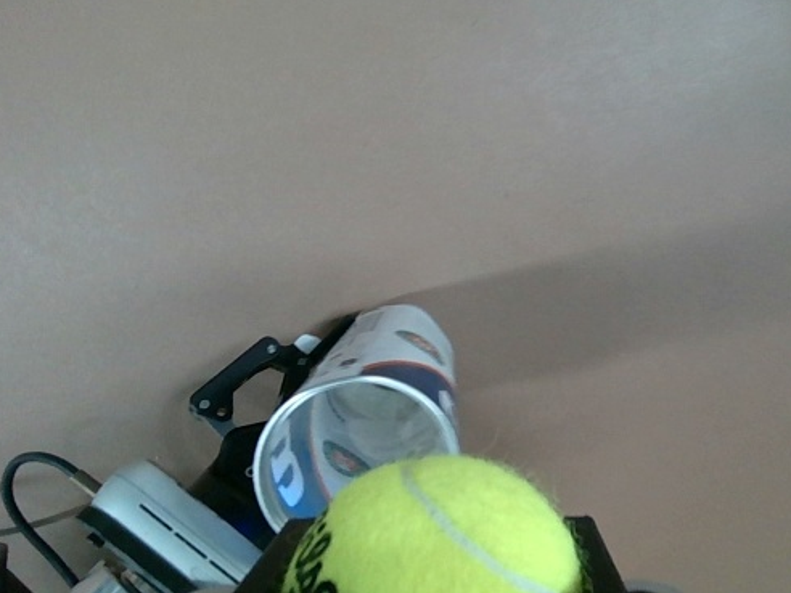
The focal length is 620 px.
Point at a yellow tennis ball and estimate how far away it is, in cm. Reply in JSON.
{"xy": [430, 577], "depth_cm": 11.2}
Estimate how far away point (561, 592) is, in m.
0.117
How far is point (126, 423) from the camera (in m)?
0.430
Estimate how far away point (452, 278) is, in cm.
42.5
